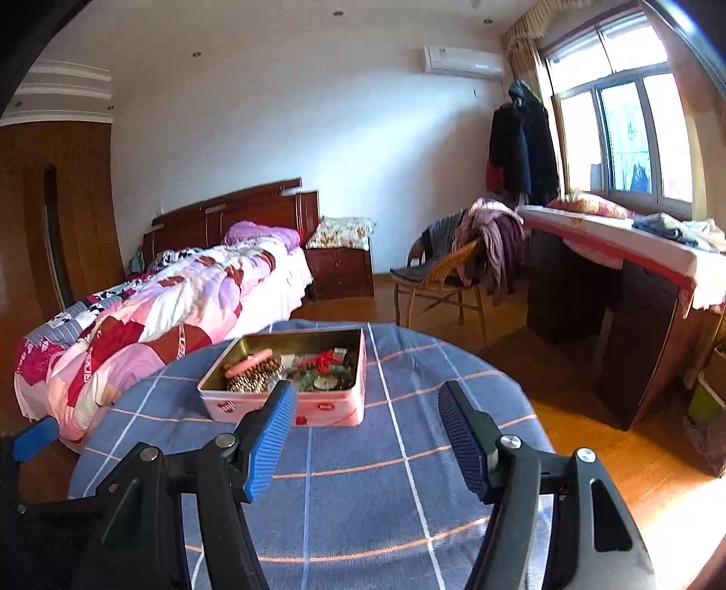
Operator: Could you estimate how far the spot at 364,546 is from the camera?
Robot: Roughly 15.0cm from the viewpoint.
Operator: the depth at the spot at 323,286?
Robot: The depth is 221.4cm.
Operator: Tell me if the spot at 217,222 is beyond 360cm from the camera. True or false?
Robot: False
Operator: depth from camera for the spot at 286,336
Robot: 40.4cm or so.
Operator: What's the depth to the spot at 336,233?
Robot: The spot at 336,233 sits about 209.8cm away.
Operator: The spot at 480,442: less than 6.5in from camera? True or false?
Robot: True
